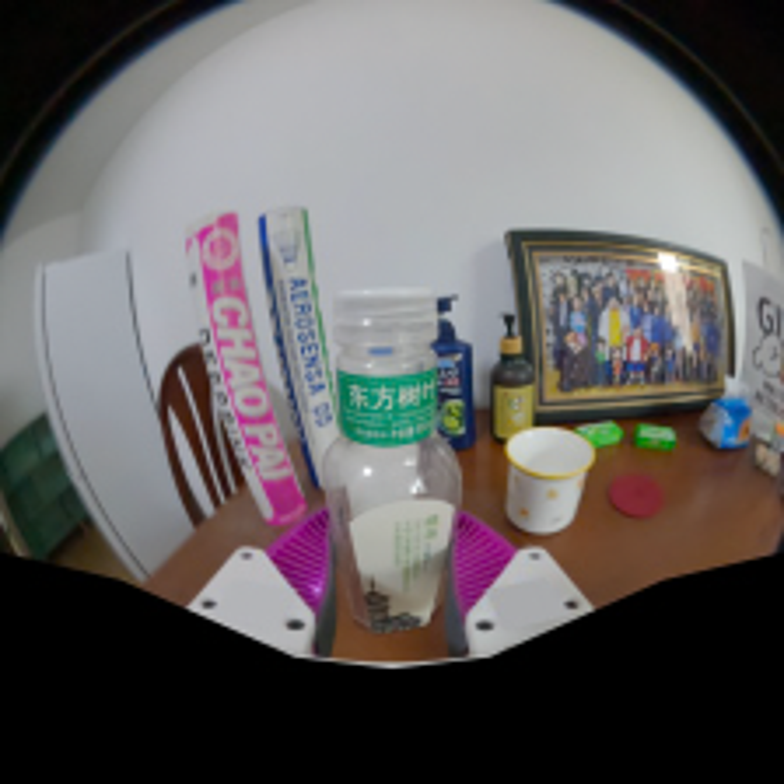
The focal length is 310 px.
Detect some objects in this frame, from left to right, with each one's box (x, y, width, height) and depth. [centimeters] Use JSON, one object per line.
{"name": "wooden chair", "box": [158, 343, 87, 182], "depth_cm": 67.5}
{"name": "pink cylindrical tube", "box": [186, 214, 122, 311], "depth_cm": 30.1}
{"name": "blue pump bottle", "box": [434, 294, 42, 158], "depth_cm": 45.7}
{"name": "dark pump bottle", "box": [490, 315, 46, 126], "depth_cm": 42.7}
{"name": "white cup", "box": [504, 427, 91, 109], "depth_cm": 32.3}
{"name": "green small packet", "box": [574, 420, 49, 28], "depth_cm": 40.1}
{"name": "red round coaster", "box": [609, 476, 56, 42], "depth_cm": 28.2}

